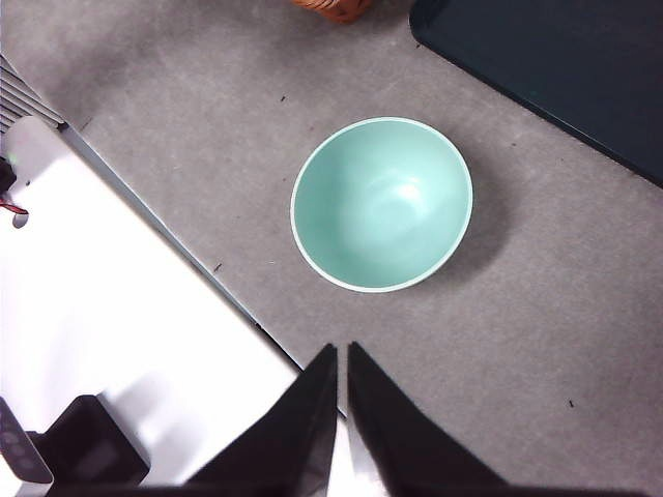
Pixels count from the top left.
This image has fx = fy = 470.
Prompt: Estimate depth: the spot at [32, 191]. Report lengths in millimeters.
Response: about 468 millimeters

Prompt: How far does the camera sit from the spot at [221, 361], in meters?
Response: about 0.363 meters

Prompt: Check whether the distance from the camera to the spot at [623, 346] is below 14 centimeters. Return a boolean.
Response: false

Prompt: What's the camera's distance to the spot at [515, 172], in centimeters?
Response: about 33.9 centimeters

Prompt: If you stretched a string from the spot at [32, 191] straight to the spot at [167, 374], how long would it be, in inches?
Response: about 9.9 inches

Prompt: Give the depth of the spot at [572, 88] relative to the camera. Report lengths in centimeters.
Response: about 33.9 centimeters

